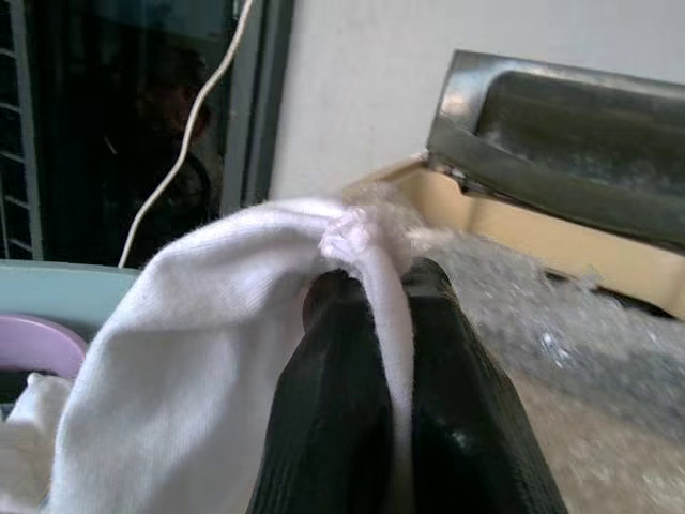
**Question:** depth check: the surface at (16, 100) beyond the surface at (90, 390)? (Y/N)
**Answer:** Y

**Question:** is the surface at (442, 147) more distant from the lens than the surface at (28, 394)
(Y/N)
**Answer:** Y

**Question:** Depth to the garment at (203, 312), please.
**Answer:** about 8.4cm

